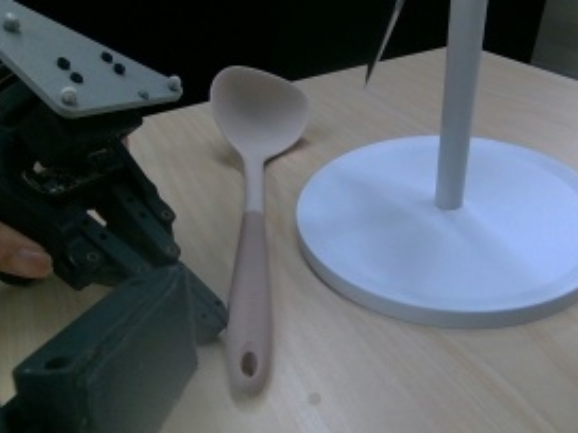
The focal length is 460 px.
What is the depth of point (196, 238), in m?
0.31
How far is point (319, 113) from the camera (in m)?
0.47
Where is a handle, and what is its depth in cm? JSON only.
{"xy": [247, 334], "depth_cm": 22.9}
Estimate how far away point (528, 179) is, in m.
0.33
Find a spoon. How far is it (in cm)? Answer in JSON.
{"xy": [260, 105], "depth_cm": 41.2}
